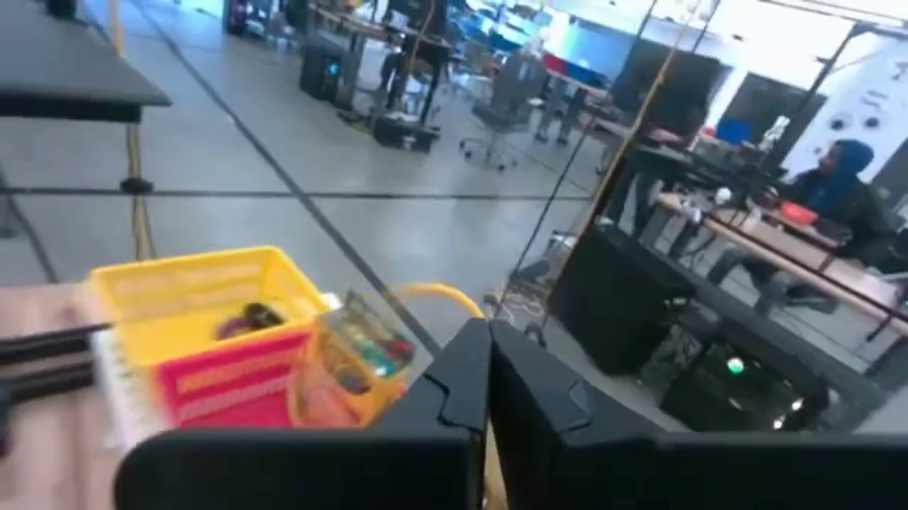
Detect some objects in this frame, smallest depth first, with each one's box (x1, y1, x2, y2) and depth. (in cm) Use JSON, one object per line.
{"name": "yellow plastic basket", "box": [91, 246, 329, 370], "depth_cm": 39.3}
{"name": "black office chair", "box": [874, 228, 908, 275], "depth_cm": 203.3}
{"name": "black computer tower", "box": [661, 320, 829, 432], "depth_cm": 208.5}
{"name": "red bowl", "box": [780, 201, 817, 225], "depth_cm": 214.9}
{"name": "black computer tower", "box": [549, 227, 694, 375], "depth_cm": 227.1}
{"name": "black computer tower", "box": [373, 116, 438, 153], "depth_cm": 435.2}
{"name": "black office chair", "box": [460, 51, 546, 171], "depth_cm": 464.0}
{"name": "black computer tower", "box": [299, 40, 343, 102], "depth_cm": 478.2}

